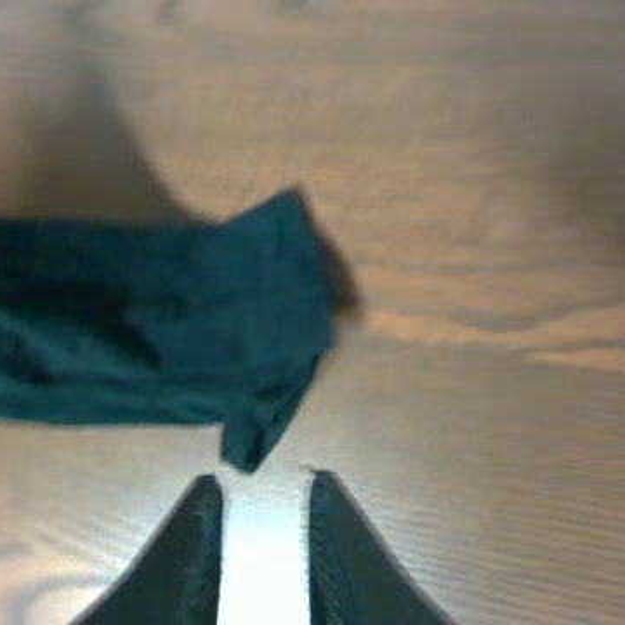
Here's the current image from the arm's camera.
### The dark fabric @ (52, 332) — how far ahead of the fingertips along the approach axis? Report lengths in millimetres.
246 mm from the fingertips.

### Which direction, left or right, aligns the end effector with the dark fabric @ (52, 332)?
The answer is left.

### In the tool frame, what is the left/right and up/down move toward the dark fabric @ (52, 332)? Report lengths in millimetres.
It's 136 mm left and 90 mm down.

